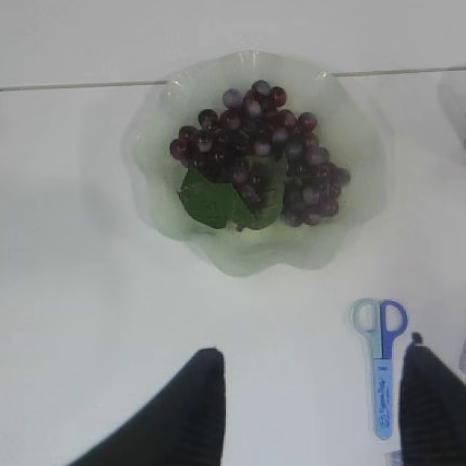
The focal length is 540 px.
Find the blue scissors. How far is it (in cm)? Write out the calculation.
Pixel: (380, 337)
Edges: (380, 300), (380, 438)
Size in the image = 438 - 300 = 138 px
Actual size ≈ 12.2 cm
Distance from the camera = focal length * actual size / size in the image = 540 * 12.2 / 138 = 47.7 cm
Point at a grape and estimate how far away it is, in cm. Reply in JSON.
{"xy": [231, 98], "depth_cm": 47.6}
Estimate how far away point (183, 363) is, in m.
0.470
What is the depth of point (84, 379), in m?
0.456
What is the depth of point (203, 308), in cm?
48.6
